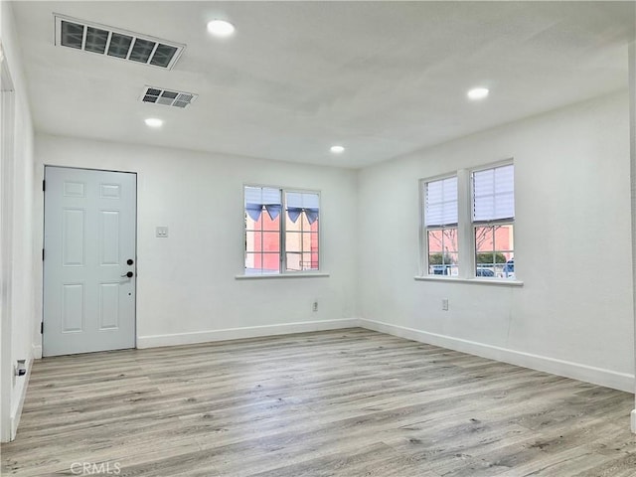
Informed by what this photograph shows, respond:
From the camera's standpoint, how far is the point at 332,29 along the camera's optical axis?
270cm

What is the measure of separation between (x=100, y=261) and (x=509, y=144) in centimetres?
472

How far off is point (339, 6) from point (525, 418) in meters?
2.86

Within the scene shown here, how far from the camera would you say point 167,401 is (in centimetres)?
339

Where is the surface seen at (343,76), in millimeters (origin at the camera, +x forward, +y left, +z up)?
(3414, -194, 1244)

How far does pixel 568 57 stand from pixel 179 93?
118 inches

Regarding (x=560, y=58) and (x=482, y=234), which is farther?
(x=482, y=234)

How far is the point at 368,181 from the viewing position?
22.2 feet

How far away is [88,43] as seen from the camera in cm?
288

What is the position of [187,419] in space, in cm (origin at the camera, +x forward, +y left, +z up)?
(301, 88, -122)

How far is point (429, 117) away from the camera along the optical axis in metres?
4.43

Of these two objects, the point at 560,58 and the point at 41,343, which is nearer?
the point at 560,58

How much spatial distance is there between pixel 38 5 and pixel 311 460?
291 centimetres

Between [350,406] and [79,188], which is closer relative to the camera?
[350,406]

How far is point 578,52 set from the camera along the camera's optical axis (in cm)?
300

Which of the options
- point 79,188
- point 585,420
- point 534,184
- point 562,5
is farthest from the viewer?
point 79,188

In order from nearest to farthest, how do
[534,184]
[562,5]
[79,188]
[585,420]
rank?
[562,5]
[585,420]
[534,184]
[79,188]

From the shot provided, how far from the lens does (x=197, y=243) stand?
576 centimetres

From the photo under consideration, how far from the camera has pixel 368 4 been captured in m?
2.43

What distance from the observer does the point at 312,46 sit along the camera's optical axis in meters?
2.92

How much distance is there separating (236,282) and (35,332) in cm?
232

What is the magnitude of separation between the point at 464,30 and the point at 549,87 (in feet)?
4.43

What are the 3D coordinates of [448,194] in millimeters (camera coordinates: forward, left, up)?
(5441, -1595, 540)
